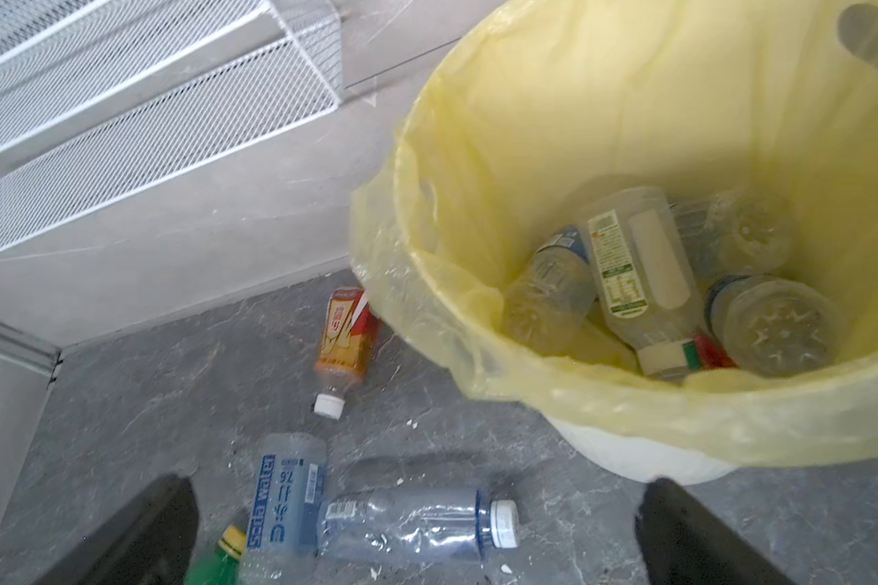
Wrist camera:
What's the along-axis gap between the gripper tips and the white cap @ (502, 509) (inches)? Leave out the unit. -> 7.2
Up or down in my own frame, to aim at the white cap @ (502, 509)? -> down
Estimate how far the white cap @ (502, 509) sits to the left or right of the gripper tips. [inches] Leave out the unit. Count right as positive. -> 2.9
